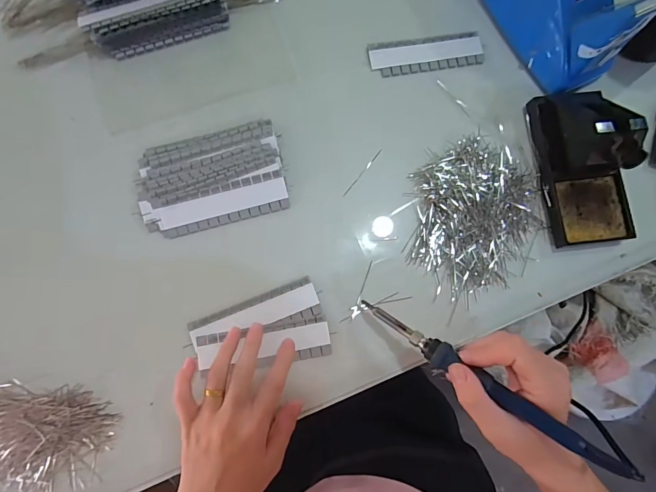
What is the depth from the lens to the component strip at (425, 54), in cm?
40.7
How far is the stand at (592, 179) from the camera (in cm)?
35.5
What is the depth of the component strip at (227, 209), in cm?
37.1
